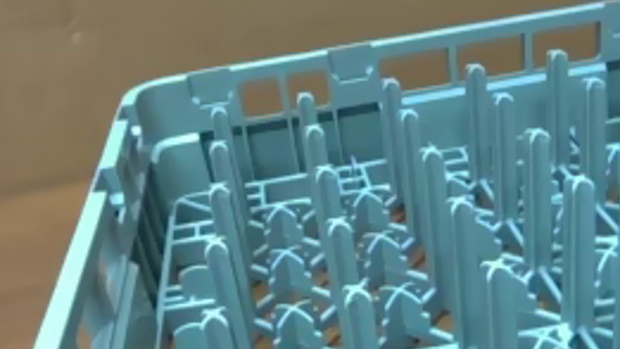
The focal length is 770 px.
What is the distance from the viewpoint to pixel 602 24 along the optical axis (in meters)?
0.51

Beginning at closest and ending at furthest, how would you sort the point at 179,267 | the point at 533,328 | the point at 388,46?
the point at 533,328, the point at 179,267, the point at 388,46

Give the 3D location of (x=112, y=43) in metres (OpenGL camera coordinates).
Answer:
(-0.153, 0.101, -0.596)

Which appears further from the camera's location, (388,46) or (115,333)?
(388,46)

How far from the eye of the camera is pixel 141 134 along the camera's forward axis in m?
0.48

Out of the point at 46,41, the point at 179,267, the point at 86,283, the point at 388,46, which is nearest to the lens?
the point at 86,283

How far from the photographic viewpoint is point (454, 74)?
0.52 meters

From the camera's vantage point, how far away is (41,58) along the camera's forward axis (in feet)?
1.96

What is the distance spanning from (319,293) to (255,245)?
0.07 metres

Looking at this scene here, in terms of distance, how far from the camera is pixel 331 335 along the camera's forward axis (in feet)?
1.31

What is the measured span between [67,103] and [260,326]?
11.90 inches

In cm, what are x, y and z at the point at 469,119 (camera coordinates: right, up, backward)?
(9.9, 3.4, -48.3)

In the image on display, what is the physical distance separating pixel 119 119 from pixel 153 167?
0.04 metres

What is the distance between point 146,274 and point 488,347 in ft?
0.65

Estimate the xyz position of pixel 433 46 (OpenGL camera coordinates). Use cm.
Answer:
(8.2, 8.5, -51.2)

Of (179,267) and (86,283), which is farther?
(179,267)

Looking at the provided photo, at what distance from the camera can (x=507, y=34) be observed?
508mm

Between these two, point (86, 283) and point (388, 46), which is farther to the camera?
point (388, 46)

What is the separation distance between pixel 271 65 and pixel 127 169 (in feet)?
0.42

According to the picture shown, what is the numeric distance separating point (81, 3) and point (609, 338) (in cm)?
43.5

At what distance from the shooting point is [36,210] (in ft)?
1.97

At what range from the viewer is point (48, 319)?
0.920ft

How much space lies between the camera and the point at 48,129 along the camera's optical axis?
0.62m
